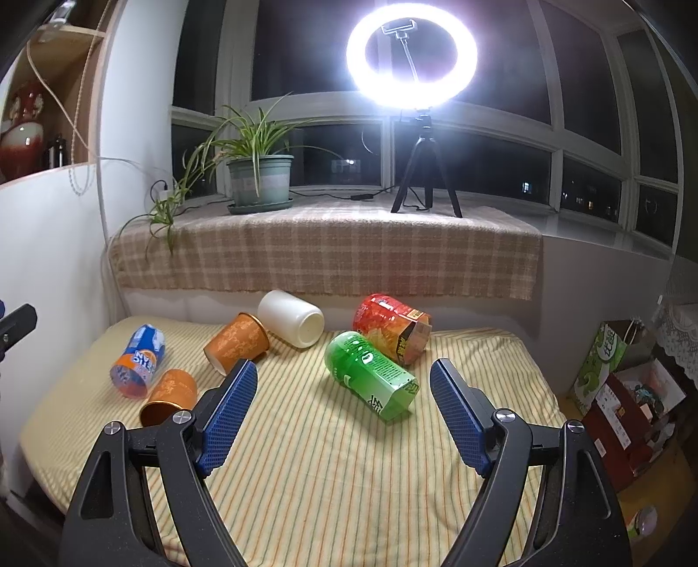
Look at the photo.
Which of these two is further from the camera: the white cup, the striped cushion?
Answer: the white cup
Estimate the distance that separates the white cup @ 294,319 and the striped cushion @ 316,483.
Answer: 236 millimetres
What's the actual width across the white cup?
Answer: 68 millimetres
